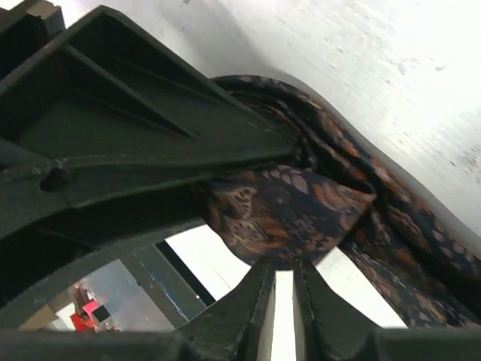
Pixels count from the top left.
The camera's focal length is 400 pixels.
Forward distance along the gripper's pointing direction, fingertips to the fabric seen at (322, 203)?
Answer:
Depth-wise, along the approach, the fabric seen at (322, 203) lies in front of the fingers by 12 millimetres.
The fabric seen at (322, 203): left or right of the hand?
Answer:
With the gripper as reference, the fabric seen at (322, 203) sits to the right.
